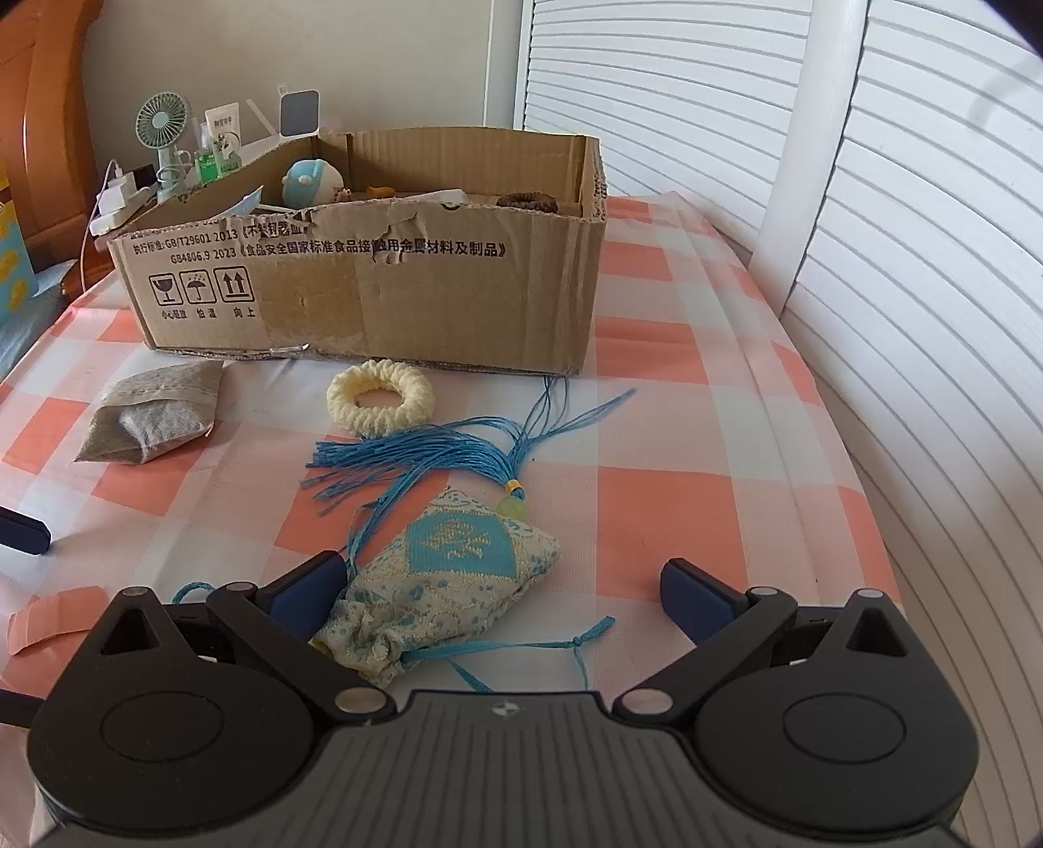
If the cream scrunchie drifted to the left in the image, would it gain clearance from the grey pouch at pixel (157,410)?
Answer: no
If the cream scrunchie and the grey pouch were accidentally swapped, on which side of the cream scrunchie would the grey pouch then be, right or left?
Answer: right
Would lifting the blue plush toy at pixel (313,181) straight up in the picture leave it on the right side of the image?
Answer: no
Which side should I shove the blue plush toy from, left or right, so it slides out of the frame across the more distant side edge?
Answer: left
